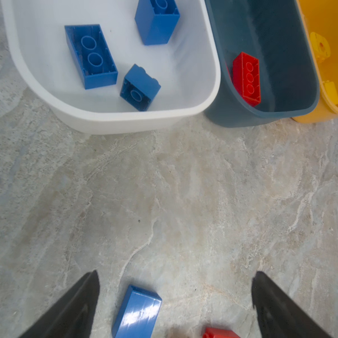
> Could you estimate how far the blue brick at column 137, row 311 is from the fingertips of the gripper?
About 104 millimeters straight-line.
